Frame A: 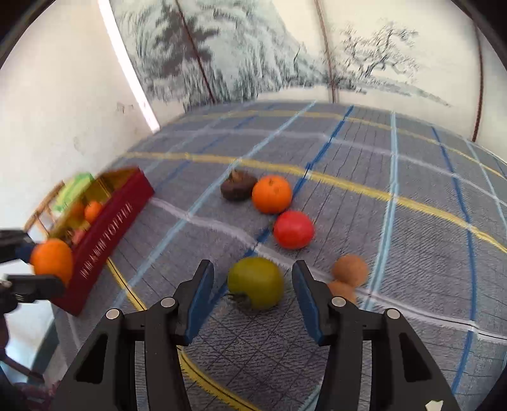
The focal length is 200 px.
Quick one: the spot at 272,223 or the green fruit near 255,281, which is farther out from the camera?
The spot at 272,223.
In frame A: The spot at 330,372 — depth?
About 4.2 centimetres.
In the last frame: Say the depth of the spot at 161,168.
About 33.8 centimetres.
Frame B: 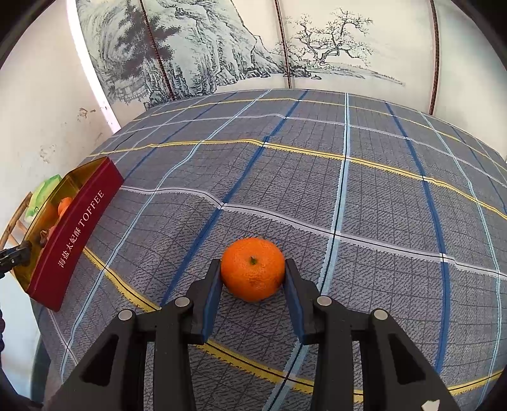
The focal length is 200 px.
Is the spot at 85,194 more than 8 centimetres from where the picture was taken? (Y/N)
Y.
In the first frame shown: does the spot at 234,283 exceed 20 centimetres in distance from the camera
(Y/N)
N.
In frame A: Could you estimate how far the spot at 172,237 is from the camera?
About 20.2 centimetres.
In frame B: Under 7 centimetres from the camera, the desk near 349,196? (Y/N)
N.
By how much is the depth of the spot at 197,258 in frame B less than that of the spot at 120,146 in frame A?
76.7 centimetres.
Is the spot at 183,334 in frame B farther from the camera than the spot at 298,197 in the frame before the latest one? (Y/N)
N.
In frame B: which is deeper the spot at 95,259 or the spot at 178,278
The spot at 95,259.
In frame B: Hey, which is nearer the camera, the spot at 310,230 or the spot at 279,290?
The spot at 279,290.
